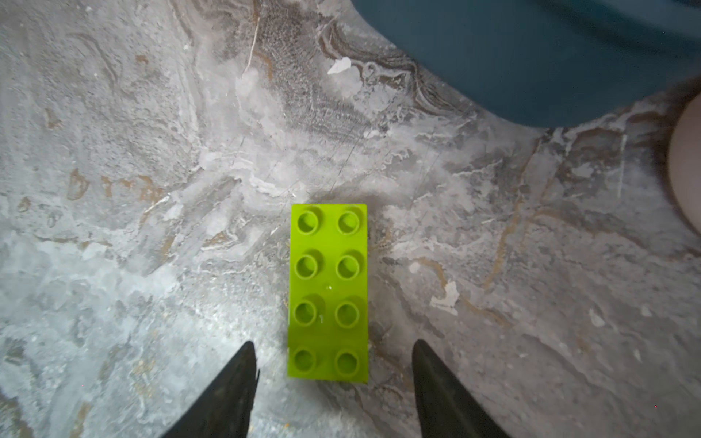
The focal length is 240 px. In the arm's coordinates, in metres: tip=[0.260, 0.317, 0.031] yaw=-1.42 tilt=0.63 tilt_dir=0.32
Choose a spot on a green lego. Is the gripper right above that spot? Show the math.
Green lego: pixel (327, 320)
Where the gripper would land: (330, 354)
Offset right in the picture ~ -0.001 m
Offset up in the picture ~ 0.012 m
Picture right, in the arm's axes = (cos(yaw), sin(yaw)) = (cos(-1.42), sin(-1.42)) = (0.150, -0.989)
Picture up, in the arm's axes = (-sin(yaw), cos(yaw)) = (0.989, 0.150)
Move = offset right * picture right + offset up * picture up = -0.001 * (0.150, -0.989) + 0.012 * (0.989, 0.150) = (0.012, 0.003) m
New position = tip + move = (0.260, 0.317) + (0.012, 0.003) = (0.272, 0.320) m
Length of the move = sqrt(0.012**2 + 0.003**2) = 0.012 m
Lined up (within 0.02 m)? 0.012 < 0.02, so yes
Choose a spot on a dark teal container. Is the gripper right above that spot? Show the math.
Dark teal container: pixel (551, 62)
Where the gripper would land: (330, 354)
Offset right in the picture ~ 0.068 m
Offset up in the picture ~ 0.087 m
Picture right, in the arm's axes = (cos(yaw), sin(yaw)) = (cos(-1.42), sin(-1.42)) = (0.150, -0.989)
Picture up, in the arm's axes = (-sin(yaw), cos(yaw)) = (0.989, 0.150)
Move = offset right * picture right + offset up * picture up = 0.068 * (0.150, -0.989) + 0.087 * (0.989, 0.150) = (0.096, -0.054) m
New position = tip + move = (0.260, 0.317) + (0.096, -0.054) = (0.356, 0.263) m
Length of the move = sqrt(0.096**2 + (-0.054)**2) = 0.110 m
Lined up (within 0.02 m)? 0.110 >= 0.02, so no
